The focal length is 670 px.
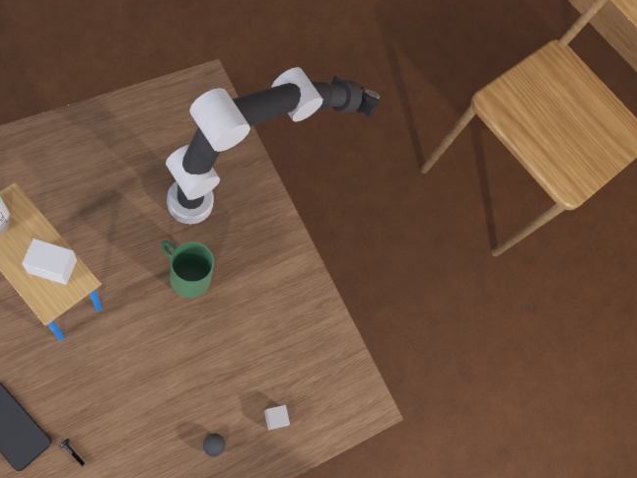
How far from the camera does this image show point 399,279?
2.218 meters

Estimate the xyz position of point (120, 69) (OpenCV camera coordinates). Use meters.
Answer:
(-0.676, -0.580, 2.265)

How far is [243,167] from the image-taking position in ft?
4.583

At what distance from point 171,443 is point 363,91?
0.806m

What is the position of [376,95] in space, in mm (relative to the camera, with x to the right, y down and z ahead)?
(123, -307, 1426)

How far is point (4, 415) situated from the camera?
1133 millimetres

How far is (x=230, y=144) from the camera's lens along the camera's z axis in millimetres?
1095

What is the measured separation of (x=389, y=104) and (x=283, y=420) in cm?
151.9

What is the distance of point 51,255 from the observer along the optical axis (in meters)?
0.997

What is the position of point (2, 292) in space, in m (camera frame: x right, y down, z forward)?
(-0.579, 0.097, 1.209)

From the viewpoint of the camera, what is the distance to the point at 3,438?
44.13 inches

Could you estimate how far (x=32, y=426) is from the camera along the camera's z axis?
1137mm

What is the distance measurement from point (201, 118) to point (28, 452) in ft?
2.089

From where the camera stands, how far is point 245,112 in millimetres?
1097

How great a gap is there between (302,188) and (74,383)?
1217 mm

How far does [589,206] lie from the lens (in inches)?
97.51

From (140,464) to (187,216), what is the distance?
18.22 inches

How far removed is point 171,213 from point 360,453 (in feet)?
3.460
